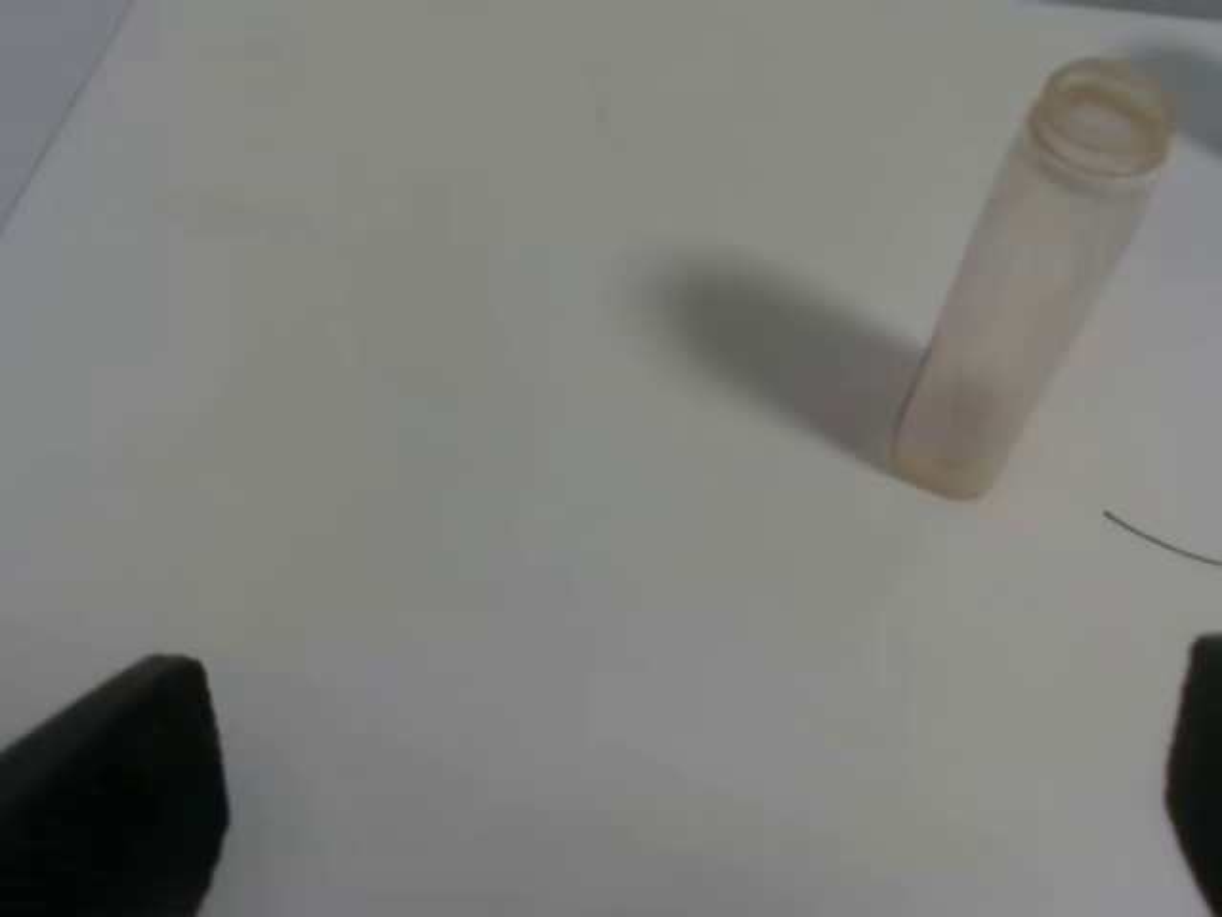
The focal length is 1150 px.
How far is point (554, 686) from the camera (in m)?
0.382
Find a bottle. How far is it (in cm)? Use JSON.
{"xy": [1054, 230], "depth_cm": 31.4}
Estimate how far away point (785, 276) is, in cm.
47.0
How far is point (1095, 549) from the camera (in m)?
0.413
